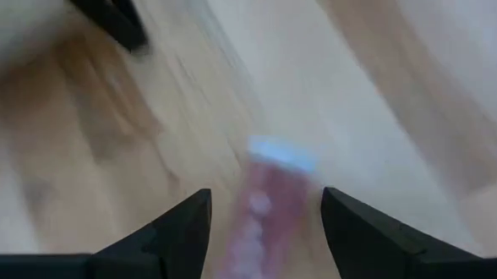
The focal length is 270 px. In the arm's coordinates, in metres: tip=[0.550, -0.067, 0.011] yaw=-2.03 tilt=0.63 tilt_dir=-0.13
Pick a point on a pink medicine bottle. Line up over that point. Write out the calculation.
Pink medicine bottle: at (259, 210)
Going straight down, the gripper lands at: (272, 200)
Offset right in the picture ≈ -0.005 m
Offset up in the picture ≈ -0.005 m
Picture right, in the arm's axes = (cos(yaw), sin(yaw)) = (cos(-2.03), sin(-2.03)) = (-0.443, -0.896)
Picture up, in the arm's axes = (-sin(yaw), cos(yaw)) = (0.896, -0.443)
Move = offset right * picture right + offset up * picture up = -0.005 * (-0.443, -0.896) + (-0.005) * (0.896, -0.443) = (-0.002, 0.007) m
Goal = tip + move = (0.550, -0.067) + (-0.002, 0.007) = (0.548, -0.060) m
Length of the move = sqrt((-0.002)^2 + 0.007^2) = 0.007 m
Lined up to begin with (within 0.02 m)? 0.007 < 0.02, so yes
